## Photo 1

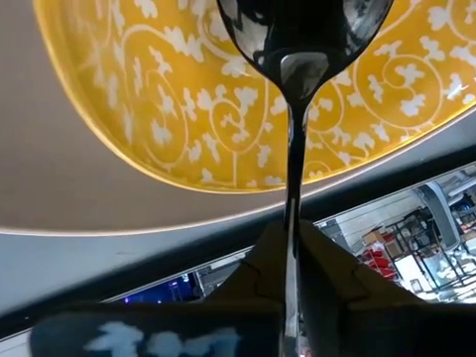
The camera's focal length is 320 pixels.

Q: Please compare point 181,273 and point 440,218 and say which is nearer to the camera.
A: Point 181,273.
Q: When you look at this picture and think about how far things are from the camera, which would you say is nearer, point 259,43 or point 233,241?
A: Point 259,43.
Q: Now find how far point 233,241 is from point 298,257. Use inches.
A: 10.4 in.
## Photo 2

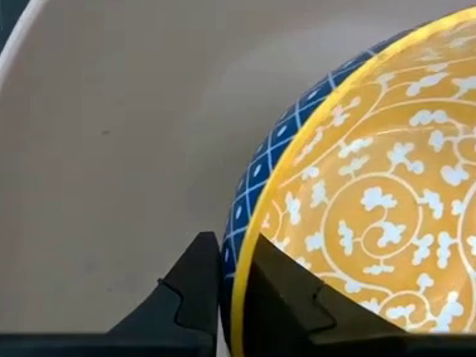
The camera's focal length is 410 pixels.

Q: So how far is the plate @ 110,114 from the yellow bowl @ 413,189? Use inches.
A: 3.9 in.
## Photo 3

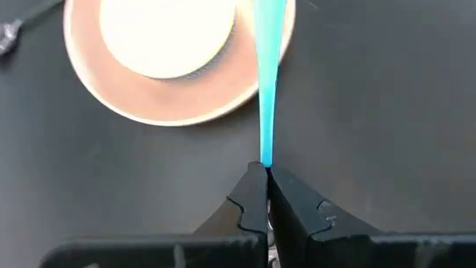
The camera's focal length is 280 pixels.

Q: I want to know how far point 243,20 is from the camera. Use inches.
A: 11.5 in.
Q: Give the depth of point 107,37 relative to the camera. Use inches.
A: 9.7 in.
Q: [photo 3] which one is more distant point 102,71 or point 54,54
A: Point 54,54.
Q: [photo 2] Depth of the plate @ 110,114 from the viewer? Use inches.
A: 5.3 in.
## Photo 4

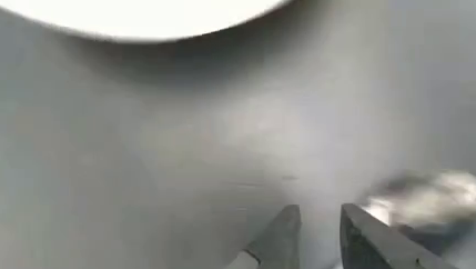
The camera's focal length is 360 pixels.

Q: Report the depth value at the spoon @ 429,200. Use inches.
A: 7.0 in.
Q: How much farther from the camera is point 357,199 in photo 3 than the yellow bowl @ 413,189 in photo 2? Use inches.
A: 5.4 in.
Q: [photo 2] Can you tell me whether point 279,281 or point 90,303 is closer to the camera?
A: Point 279,281.
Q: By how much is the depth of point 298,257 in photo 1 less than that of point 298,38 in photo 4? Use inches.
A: 4.3 in.
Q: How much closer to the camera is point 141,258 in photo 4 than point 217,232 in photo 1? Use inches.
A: 6.1 in.
